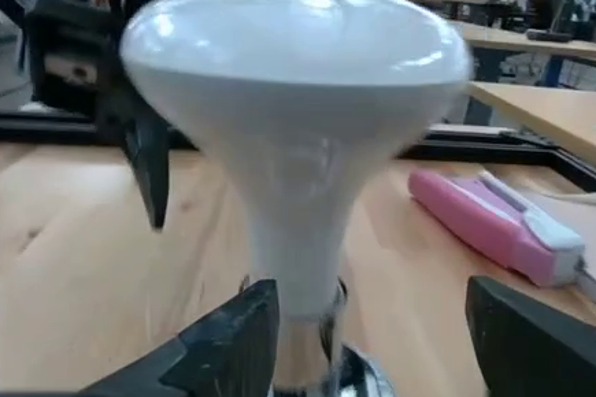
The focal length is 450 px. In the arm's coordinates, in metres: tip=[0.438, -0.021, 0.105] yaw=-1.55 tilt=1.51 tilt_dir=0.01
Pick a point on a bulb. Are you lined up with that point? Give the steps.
Bulb: at (298, 122)
Where the gripper would land, going straight down: (371, 306)
Offset right in the image: about -0.021 m
Offset up in the image: about -0.003 m
Image right, in the arm's axes = (cos(yaw), sin(yaw)) = (cos(-1.55), sin(-1.55)) = (0.021, -1.000)
Image up, in the arm's axes = (-sin(yaw), cos(yaw)) = (1.000, 0.021)
Move = offset right * image right + offset up * image up = -0.021 * (0.021, -1.000) + (-0.003) * (1.000, 0.021) = (-0.003, 0.021) m
New position = tip + move = (0.438, -0.021) + (-0.003, 0.021) = (0.435, 0.000) m
Distance to move = sqrt((-0.003)^2 + 0.021^2) = 0.021 m
Lined up (within 0.02 m)? 0.021 >= 0.02, so no
